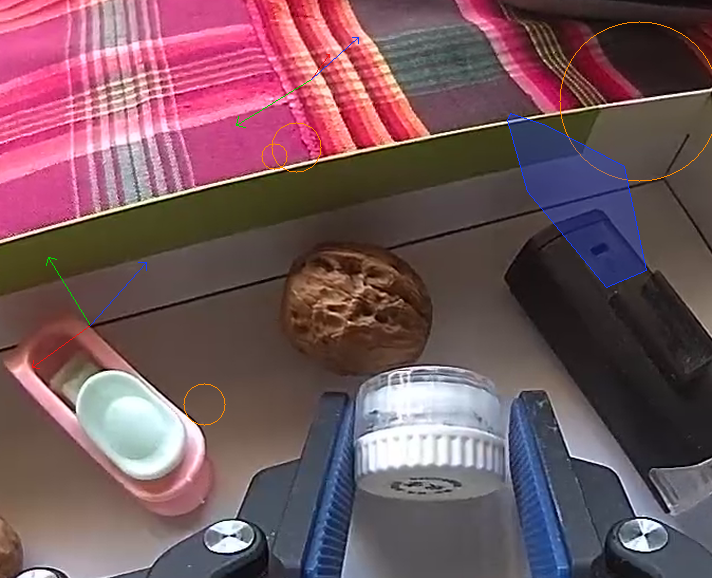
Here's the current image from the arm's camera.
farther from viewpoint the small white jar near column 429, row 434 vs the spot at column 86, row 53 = the spot at column 86, row 53
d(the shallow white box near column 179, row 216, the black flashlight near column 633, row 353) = 92 millimetres
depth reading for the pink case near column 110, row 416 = 108 millimetres
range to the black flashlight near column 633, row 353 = 119 millimetres
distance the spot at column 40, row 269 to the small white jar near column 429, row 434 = 81 millimetres
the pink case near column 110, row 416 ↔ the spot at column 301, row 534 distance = 45 millimetres
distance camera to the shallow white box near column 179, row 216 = 121 millimetres
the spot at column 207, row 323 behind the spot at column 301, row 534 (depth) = 59 millimetres
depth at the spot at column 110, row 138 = 171 millimetres
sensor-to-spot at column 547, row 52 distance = 198 millimetres
